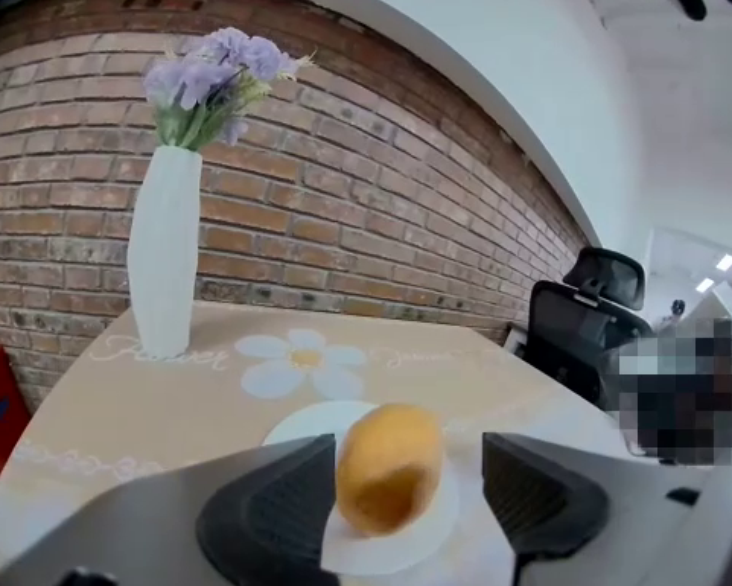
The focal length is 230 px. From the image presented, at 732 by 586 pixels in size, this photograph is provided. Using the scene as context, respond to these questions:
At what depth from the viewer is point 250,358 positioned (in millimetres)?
270

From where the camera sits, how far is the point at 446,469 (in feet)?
0.532

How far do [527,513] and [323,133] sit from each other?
0.657 meters

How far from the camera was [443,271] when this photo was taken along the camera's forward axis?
763 millimetres

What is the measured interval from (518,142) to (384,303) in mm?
749

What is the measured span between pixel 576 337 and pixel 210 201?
47.84 inches

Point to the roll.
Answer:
(388, 466)

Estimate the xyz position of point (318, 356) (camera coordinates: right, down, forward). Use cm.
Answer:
(-6.7, 8.7, 31.2)

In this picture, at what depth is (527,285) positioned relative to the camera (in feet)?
3.323

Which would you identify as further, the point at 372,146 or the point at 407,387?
the point at 372,146

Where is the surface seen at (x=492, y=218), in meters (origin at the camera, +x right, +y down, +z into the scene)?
(0.465, -0.296, 0.777)

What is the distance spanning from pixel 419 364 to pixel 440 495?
0.759 feet

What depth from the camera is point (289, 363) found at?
28.3cm

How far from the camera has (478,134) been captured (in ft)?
2.108

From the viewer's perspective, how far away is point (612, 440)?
19.8 centimetres

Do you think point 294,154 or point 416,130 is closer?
point 294,154

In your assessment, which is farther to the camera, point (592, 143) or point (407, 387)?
point (592, 143)

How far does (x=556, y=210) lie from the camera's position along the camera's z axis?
927 millimetres
